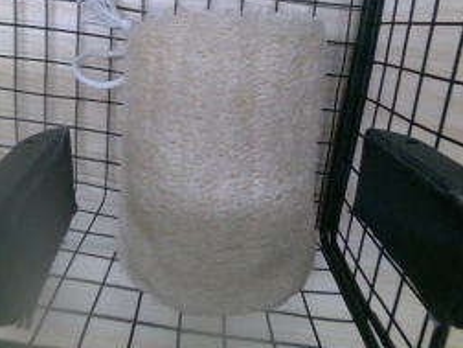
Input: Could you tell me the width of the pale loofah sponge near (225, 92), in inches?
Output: Around 2.1 in
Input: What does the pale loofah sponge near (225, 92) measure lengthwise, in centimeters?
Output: Around 7.8 cm
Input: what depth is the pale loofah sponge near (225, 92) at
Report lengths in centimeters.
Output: Around 9.7 cm
